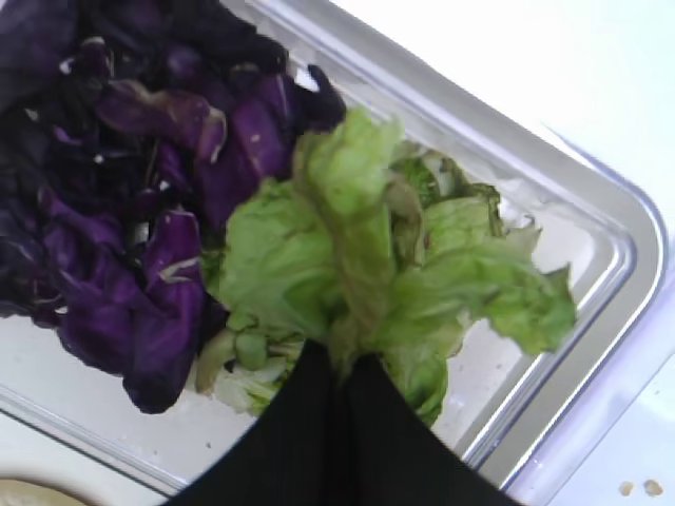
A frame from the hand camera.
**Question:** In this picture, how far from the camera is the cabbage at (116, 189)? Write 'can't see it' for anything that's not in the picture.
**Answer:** 15.6 cm.

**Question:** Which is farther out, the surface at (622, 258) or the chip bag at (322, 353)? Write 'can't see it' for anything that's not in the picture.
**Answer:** can't see it

